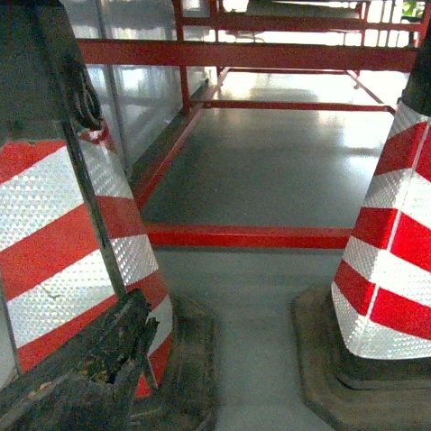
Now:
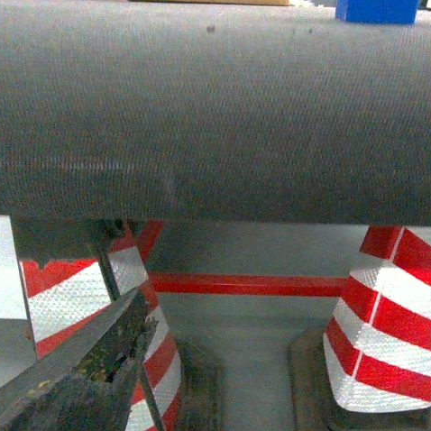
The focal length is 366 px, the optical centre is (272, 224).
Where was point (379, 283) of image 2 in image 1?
[398, 199]
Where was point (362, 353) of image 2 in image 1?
[378, 286]
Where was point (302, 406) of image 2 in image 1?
[308, 358]
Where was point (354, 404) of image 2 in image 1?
[368, 349]
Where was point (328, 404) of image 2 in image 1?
[338, 354]
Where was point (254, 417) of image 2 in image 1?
[255, 370]
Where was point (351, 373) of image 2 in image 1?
[365, 313]
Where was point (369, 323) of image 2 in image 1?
[386, 249]
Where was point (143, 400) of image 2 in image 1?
hidden
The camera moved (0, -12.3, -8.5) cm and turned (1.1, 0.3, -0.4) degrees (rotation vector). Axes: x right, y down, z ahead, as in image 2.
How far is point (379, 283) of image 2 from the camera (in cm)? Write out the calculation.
Same point in image 1: (398, 199)
Lens distortion: small
Without the rotation = (398, 199) rotated by (-1.1, -0.3, 0.4) degrees = (396, 207)
Parallax in y = 207 - 283 = -76 px
Pixels from centre = 207 - 224 = -17 px
Depth = (focal length * move down - pixels from centre * move ahead) / parallax = (366 * (-12.3) - (-17) * (-8.5)) / (-76) = (-4501.8 - 144.5) / (-76) = -4646.3 / (-76) = 61.1 cm
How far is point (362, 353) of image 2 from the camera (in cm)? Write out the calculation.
Same point in image 1: (378, 286)
Lens distortion: small
Without the rotation = (378, 286) rotated by (-1.1, -0.3, 0.4) degrees = (376, 294)
Parallax in y = 294 - 353 = -59 px
Pixels from centre = 294 - 224 = 70 px
Depth = (focal length * move down - pixels from centre * move ahead) / parallax = (366 * (-12.3) - 70 * (-8.5)) / (-59) = (-4501.8 - (-595)) / (-59) = -3906.8 / (-59) = 66.2 cm
